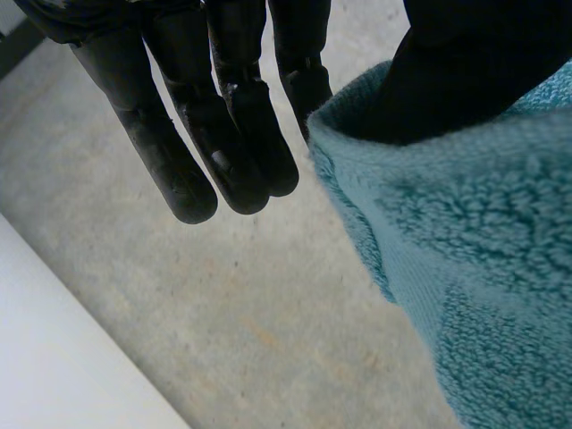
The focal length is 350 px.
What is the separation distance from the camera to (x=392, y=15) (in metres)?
0.88

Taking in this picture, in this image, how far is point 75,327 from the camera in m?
0.77

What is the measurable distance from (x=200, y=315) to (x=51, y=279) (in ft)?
1.36

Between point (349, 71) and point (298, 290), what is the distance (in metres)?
0.55

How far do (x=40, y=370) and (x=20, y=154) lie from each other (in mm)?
716

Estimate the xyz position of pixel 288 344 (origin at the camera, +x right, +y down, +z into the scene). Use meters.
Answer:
(0.003, 0.251, 0.692)

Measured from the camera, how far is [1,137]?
1.09 meters

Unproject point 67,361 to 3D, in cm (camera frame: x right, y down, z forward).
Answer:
(-43.4, 28.5, 68.8)

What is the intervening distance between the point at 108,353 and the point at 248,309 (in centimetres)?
32.9

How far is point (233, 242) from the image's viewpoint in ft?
2.59

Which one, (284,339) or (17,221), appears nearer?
(284,339)

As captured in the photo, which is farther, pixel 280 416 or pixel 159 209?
pixel 159 209

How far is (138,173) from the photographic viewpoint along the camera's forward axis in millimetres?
916

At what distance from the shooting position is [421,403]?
615 millimetres

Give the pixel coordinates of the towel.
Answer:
(482,269)

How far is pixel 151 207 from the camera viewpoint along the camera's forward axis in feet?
2.86

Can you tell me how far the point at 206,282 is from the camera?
772 millimetres

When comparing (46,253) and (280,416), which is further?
(46,253)
